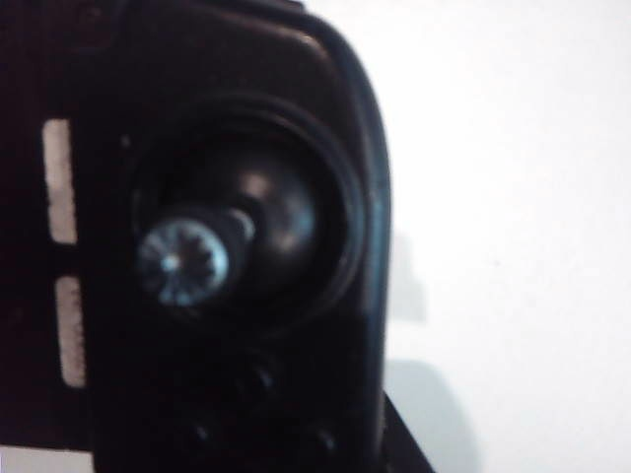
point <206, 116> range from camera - 6 centimetres.
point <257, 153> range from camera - 7 centimetres.
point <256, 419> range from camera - 7 centimetres.
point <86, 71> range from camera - 6 centimetres.
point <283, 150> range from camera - 7 centimetres.
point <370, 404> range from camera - 7 centimetres.
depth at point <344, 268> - 7 centimetres.
